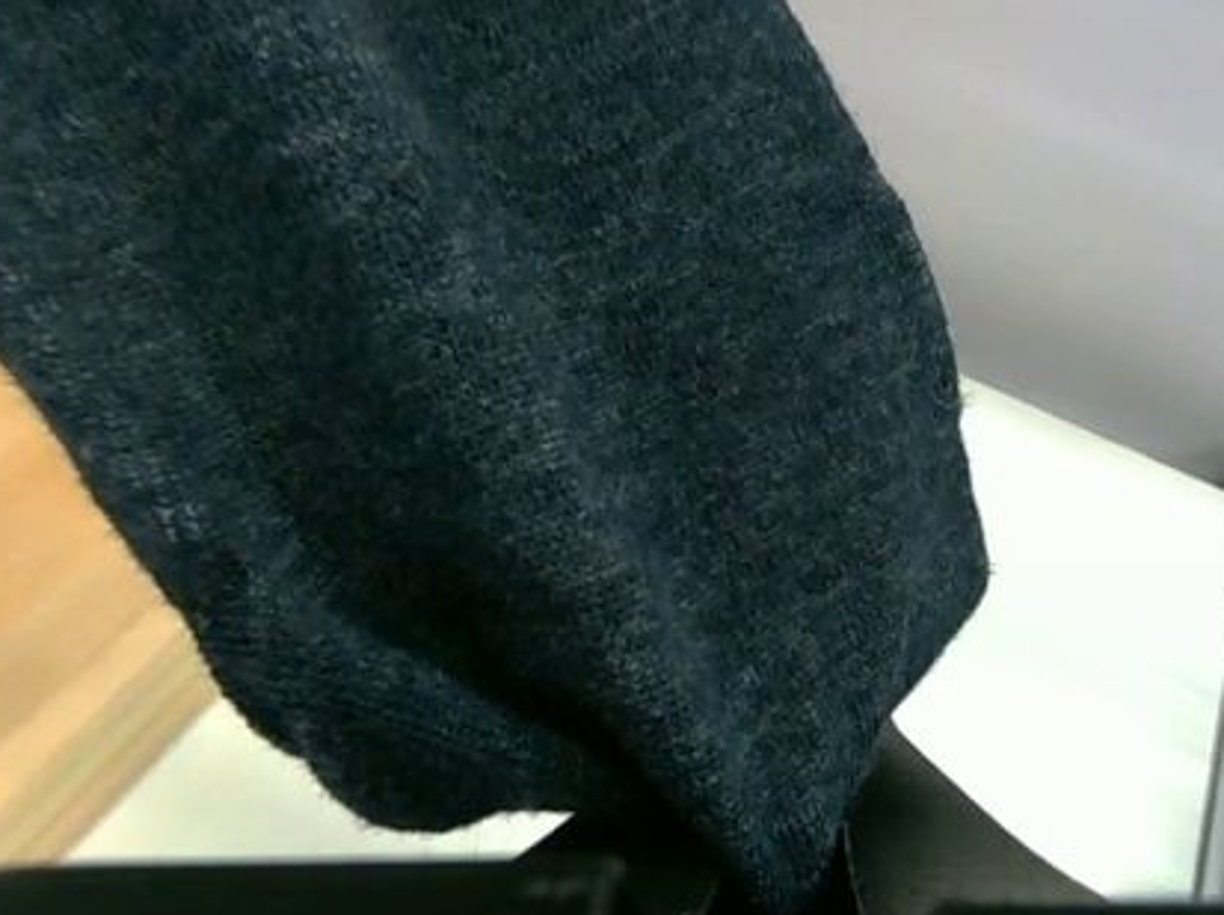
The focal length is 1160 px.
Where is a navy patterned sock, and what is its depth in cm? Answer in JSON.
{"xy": [395, 176], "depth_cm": 6.9}
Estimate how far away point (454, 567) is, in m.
0.074
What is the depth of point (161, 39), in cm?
6.8
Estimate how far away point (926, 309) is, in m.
0.087
